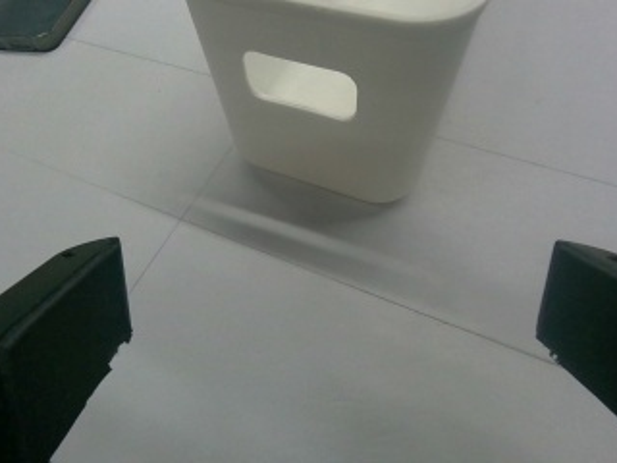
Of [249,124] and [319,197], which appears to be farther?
[319,197]

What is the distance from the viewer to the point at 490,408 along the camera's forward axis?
0.486ft

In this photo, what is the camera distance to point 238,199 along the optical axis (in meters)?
0.198

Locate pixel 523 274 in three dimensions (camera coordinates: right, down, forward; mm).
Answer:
(87, 18, 173)

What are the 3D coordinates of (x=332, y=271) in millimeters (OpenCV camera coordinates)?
(10, 17, 177)

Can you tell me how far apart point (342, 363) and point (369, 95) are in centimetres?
9.6

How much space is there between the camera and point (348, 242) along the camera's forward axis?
7.25 inches

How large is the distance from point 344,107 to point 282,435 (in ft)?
0.521

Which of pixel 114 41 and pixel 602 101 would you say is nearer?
pixel 602 101

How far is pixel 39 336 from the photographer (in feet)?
0.204

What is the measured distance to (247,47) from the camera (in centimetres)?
13.5

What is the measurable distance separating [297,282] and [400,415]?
63 millimetres

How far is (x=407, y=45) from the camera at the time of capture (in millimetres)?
112

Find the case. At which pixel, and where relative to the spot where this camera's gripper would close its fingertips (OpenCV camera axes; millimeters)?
[14, 20], offset (-200, -147, 156)

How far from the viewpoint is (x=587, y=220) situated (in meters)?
0.186

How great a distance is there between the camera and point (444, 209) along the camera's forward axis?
7.52 inches

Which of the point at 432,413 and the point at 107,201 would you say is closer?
the point at 432,413
